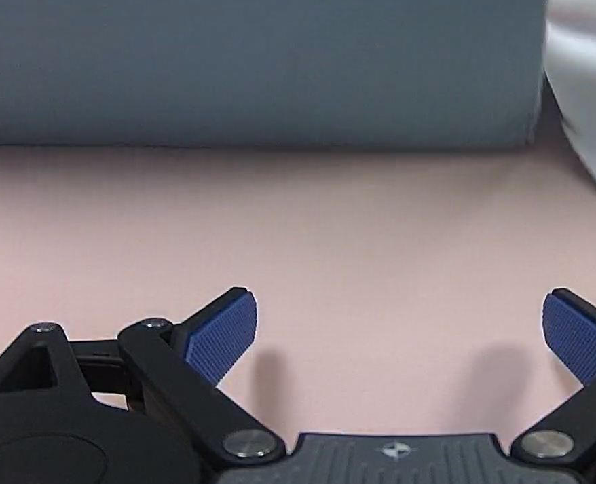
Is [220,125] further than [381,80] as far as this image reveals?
Yes

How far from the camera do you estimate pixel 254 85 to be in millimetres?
249

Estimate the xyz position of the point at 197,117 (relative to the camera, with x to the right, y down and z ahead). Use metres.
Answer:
(-0.057, -0.067, 0.270)

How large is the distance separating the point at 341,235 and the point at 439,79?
88 millimetres

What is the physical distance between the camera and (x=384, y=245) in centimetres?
20.9

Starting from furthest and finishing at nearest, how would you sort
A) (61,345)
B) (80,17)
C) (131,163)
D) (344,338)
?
(131,163), (80,17), (344,338), (61,345)

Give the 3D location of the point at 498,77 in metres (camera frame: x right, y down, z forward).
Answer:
(0.093, -0.077, 0.216)

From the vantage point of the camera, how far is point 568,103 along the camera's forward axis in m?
0.262

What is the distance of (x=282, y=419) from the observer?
6.13 inches

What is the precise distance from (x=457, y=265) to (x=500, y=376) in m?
0.054

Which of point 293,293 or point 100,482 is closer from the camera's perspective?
point 100,482

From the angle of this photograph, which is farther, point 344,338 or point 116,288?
point 116,288

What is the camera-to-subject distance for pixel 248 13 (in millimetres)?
223

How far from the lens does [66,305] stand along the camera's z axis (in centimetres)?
20.6

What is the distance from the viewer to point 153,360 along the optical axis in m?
0.088

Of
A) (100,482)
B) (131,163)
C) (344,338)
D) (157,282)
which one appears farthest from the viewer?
(131,163)

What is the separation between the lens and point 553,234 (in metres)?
0.196

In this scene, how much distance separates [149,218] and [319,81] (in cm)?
10.7

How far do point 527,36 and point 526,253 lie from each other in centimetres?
9.9

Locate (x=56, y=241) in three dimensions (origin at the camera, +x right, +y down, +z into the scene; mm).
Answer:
(-125, 3, 240)

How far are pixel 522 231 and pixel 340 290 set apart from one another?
0.082m

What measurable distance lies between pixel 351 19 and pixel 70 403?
198 millimetres

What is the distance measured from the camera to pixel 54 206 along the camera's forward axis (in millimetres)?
265
